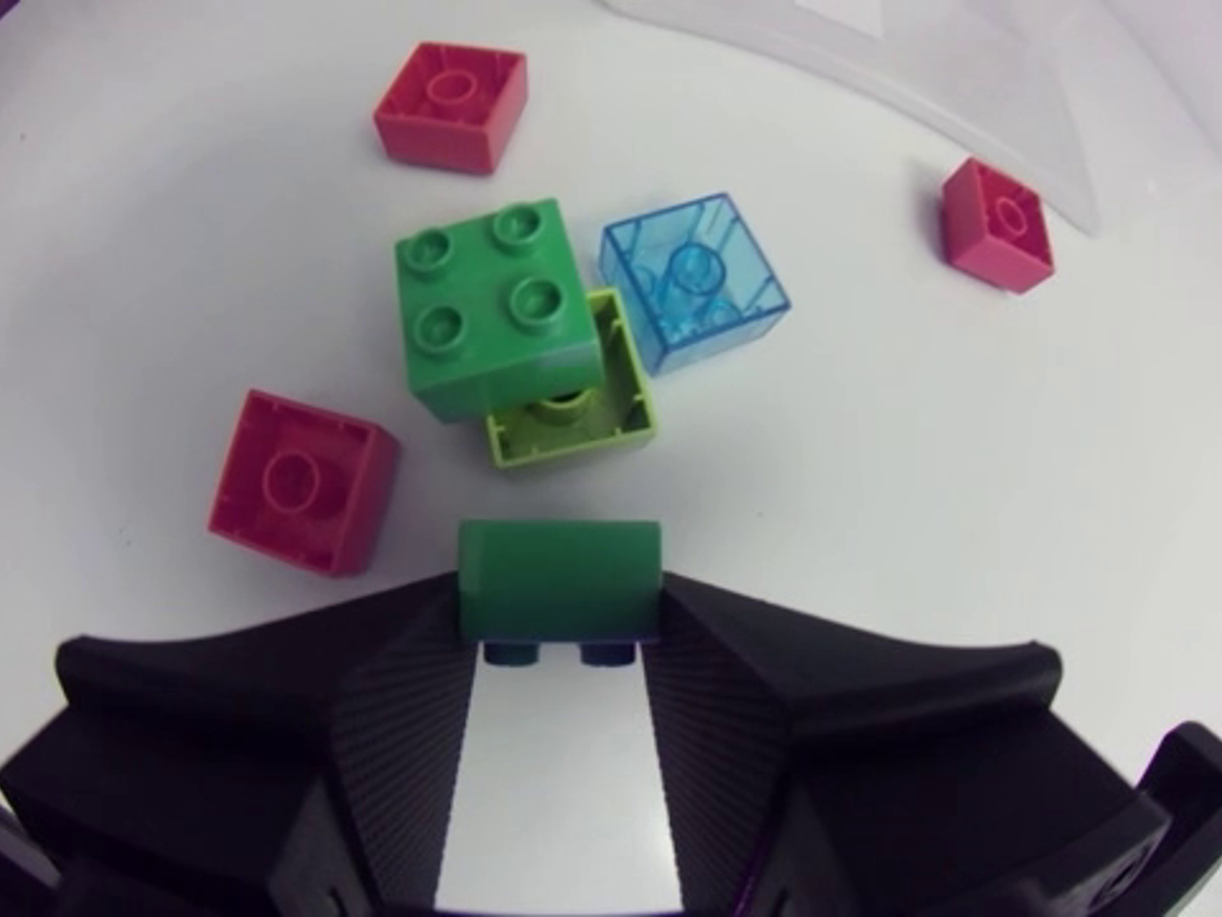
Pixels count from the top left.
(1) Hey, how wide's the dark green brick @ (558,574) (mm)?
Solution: The dark green brick @ (558,574): about 21 millimetres.
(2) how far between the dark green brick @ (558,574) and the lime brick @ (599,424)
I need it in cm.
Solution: Estimated: 3.3 centimetres.
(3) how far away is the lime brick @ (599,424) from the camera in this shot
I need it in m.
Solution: Approximately 0.115 metres.
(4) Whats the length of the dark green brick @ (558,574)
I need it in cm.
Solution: It comes to about 3.4 centimetres.
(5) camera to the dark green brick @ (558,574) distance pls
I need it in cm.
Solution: 9.5 centimetres or so.
